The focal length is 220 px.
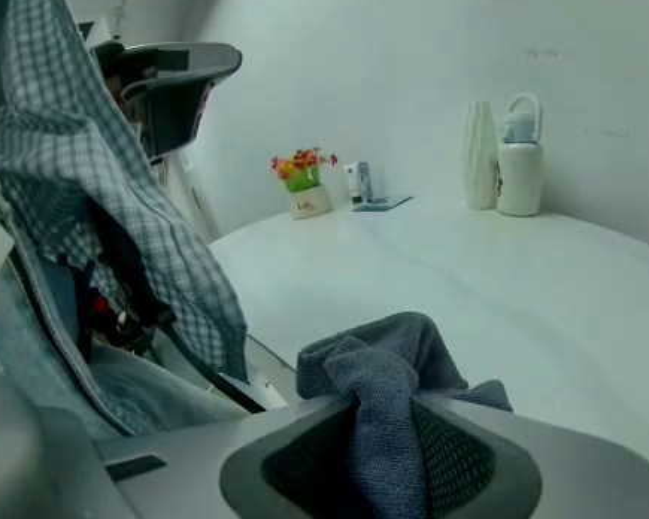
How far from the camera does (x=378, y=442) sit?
7.3 cm

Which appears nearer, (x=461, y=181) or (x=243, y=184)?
(x=461, y=181)

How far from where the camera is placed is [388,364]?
0.311ft

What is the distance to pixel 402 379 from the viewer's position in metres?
0.089

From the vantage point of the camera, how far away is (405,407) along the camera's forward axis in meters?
0.080

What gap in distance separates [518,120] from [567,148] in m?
0.135

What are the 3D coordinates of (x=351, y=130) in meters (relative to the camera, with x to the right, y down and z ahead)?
(0.068, -0.409, 0.677)

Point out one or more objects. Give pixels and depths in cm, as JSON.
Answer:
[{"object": "dark blue-grey terry cloth", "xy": [388, 366], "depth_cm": 9.5}]

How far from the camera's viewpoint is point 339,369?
0.338 feet

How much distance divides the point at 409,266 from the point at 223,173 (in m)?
1.955

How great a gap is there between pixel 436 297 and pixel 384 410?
154 mm

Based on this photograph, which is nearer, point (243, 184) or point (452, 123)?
point (452, 123)

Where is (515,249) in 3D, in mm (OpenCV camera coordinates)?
(250, -20, 232)

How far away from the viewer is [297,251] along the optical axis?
17.33 inches

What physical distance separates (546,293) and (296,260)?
1.194 ft

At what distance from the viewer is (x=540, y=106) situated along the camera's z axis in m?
0.225

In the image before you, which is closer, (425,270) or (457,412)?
(457,412)

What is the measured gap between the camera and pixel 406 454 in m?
0.066
